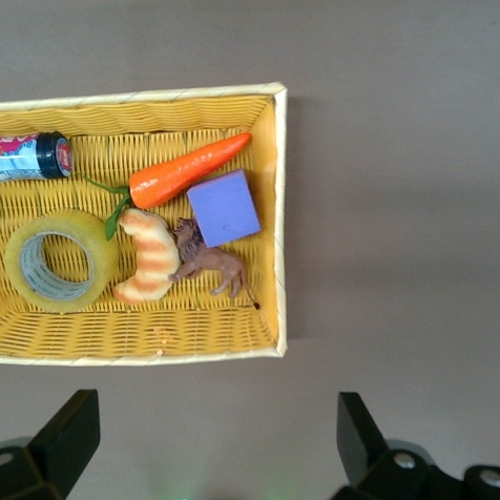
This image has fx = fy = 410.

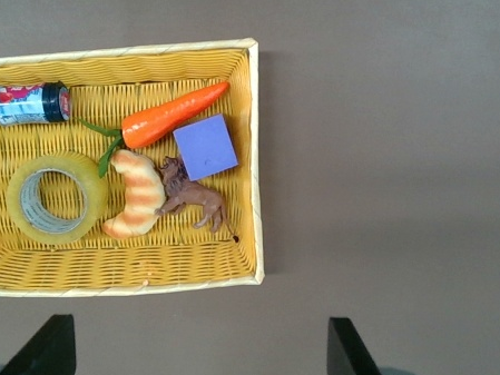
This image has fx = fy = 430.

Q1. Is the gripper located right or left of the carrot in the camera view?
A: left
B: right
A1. B

